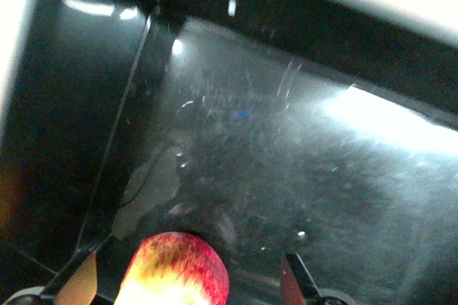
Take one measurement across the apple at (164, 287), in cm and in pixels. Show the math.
Physical span ≈ 6.3 cm
Edge pixels: (120, 287), (228, 287)
Apparent span = 228 - 120 = 108 px
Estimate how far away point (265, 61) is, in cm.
19.8
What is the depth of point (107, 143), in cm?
22.1
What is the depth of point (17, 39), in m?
0.12
